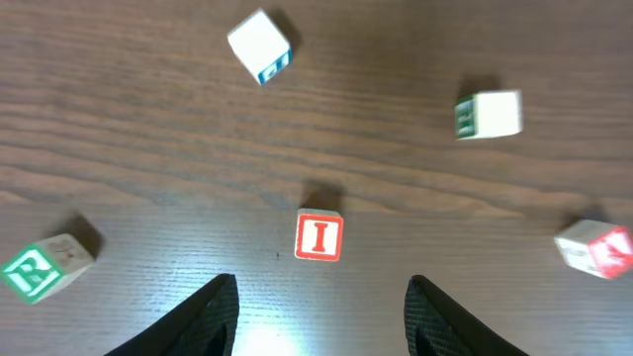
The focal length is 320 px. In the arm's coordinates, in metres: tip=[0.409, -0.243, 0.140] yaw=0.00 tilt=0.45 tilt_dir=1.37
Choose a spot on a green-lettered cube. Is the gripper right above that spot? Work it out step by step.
Green-lettered cube: pixel (489, 118)
Going straight down, the gripper lands at: (299, 226)
Offset right in the image ≈ 0.128 m
Offset up in the image ≈ 0.075 m
Image right, in the arm's axes = (cos(yaw), sin(yaw)) = (cos(0.00), sin(0.00)) = (1.000, 0.000)
Image up, in the arm's axes = (-sin(yaw), cos(yaw)) = (0.000, 1.000)
Move = offset right × image right + offset up × image up = 0.128 × (1.000, 0.000) + 0.075 × (0.000, 1.000) = (0.128, 0.075) m
New position = tip + move = (0.409, -0.243) + (0.128, 0.075) = (0.537, -0.168) m
Distance to move = √(0.128² + 0.075²) = 0.148 m
Lined up (within 0.02 m)? 0.148 ≥ 0.02, so no
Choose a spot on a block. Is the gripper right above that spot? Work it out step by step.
Block: pixel (53, 260)
Going straight down, the gripper lands at: (299, 226)
Offset right in the image ≈ -0.157 m
Offset up in the image ≈ -0.022 m
Image right, in the arm's axes = (cos(yaw), sin(yaw)) = (cos(0.00), sin(0.00)) = (1.000, 0.000)
Image up, in the arm's axes = (-sin(yaw), cos(yaw)) = (0.000, 1.000)
Move = offset right × image right + offset up × image up = -0.157 × (1.000, 0.000) + (-0.022) × (0.000, 1.000) = (-0.157, -0.022) m
New position = tip + move = (0.409, -0.243) + (-0.157, -0.022) = (0.252, -0.265) m
Distance to move = √((-0.157)² + (-0.022)²) = 0.159 m
Lined up (within 0.02 m)? 0.159 ≥ 0.02, so no
